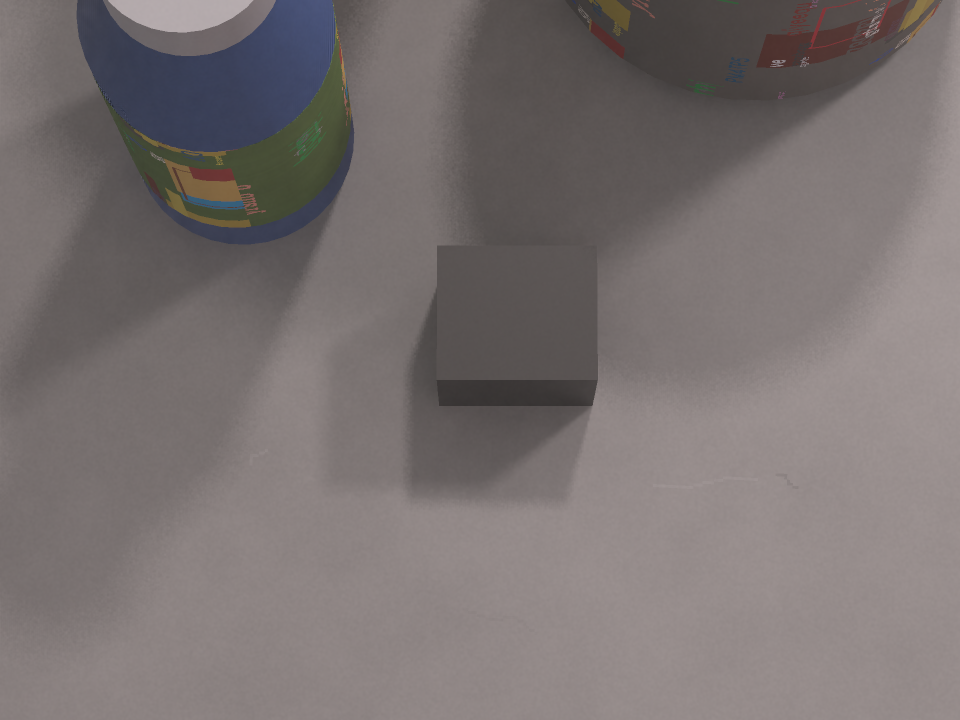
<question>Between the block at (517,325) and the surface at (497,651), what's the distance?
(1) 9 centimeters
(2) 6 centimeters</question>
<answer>(2) 6 centimeters</answer>
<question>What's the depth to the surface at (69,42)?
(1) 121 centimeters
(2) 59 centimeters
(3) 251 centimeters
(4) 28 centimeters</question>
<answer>(2) 59 centimeters</answer>
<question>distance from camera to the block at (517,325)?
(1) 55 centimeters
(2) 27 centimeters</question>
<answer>(1) 55 centimeters</answer>
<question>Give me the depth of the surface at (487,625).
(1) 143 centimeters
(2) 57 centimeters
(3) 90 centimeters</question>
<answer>(2) 57 centimeters</answer>
